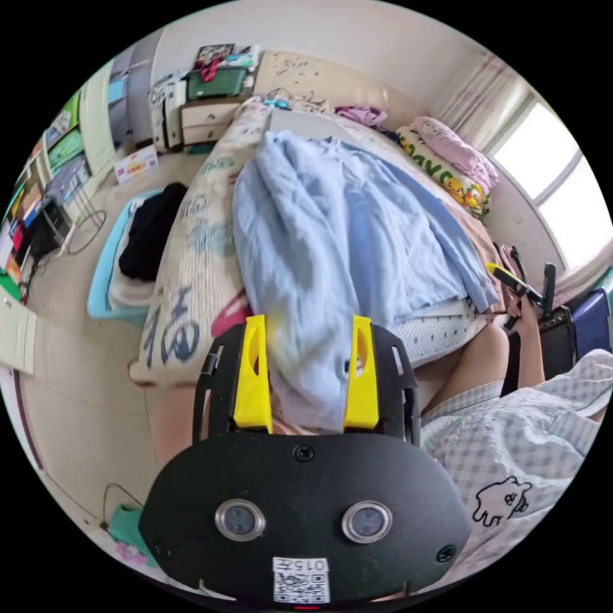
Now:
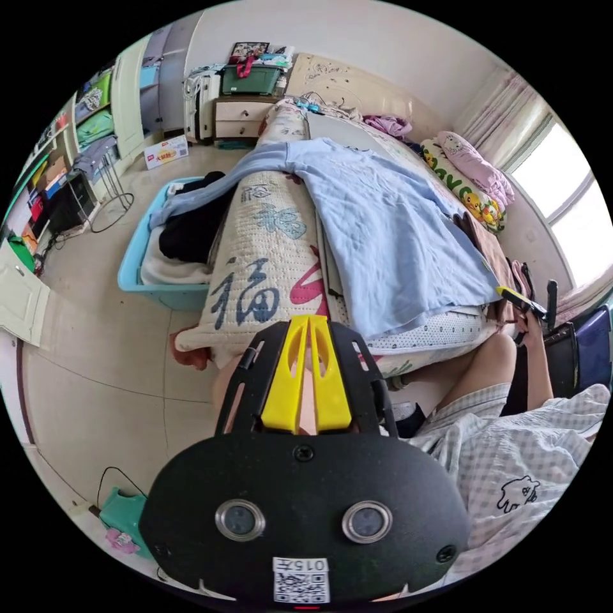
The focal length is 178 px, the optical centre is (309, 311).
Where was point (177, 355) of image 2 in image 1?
[135, 383]
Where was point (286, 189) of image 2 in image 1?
[226, 197]
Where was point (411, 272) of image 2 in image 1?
[372, 277]
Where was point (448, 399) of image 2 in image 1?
[434, 406]
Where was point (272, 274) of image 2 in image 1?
[194, 305]
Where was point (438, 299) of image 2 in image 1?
[409, 301]
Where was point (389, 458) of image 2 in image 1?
on the gripper
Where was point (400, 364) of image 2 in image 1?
hidden
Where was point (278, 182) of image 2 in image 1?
[220, 190]
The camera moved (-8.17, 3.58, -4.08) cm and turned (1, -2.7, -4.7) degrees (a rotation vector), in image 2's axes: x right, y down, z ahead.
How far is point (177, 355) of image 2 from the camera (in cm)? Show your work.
In image 1: (135, 383)
Lens distortion: too large to triangulate
Estimated depth ≈ 29.6 cm
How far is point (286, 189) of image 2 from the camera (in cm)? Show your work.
In image 1: (226, 197)
Lens distortion: too large to triangulate
Estimated depth ≈ 34.3 cm
